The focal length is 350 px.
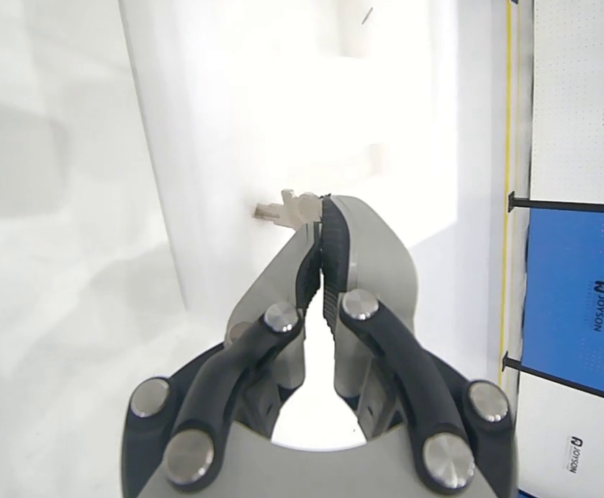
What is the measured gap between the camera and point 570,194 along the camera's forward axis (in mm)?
2146

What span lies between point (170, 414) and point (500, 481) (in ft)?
0.208

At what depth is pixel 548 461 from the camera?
2.840 metres

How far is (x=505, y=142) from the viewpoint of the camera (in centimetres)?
225.3

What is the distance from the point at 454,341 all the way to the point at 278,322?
221.5 centimetres

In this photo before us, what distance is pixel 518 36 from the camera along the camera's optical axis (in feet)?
6.820

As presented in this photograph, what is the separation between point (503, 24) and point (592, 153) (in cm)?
99.8

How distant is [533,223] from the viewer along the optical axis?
241.4 cm

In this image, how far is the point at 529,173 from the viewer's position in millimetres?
2383

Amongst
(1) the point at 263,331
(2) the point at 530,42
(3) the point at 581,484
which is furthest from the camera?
(3) the point at 581,484

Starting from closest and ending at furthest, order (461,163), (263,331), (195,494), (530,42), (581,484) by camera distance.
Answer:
(195,494)
(263,331)
(461,163)
(530,42)
(581,484)

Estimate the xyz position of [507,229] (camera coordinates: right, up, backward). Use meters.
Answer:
(1.561, 0.141, -2.512)

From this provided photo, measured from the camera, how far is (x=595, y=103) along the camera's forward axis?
1.855 metres

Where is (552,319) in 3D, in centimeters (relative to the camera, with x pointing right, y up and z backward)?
(190.2, -55.2, -249.6)

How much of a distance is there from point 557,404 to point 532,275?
1.108 metres

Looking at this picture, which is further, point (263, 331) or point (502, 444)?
point (263, 331)

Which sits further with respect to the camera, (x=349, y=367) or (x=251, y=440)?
(x=349, y=367)

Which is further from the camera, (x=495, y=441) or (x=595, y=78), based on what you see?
(x=595, y=78)

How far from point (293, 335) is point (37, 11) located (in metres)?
0.158

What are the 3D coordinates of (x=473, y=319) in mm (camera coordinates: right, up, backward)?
(1109, -474, -2217)

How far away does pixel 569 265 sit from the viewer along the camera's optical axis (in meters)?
2.296

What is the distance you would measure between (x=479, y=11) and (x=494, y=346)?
235.0 centimetres

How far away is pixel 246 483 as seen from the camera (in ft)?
0.199
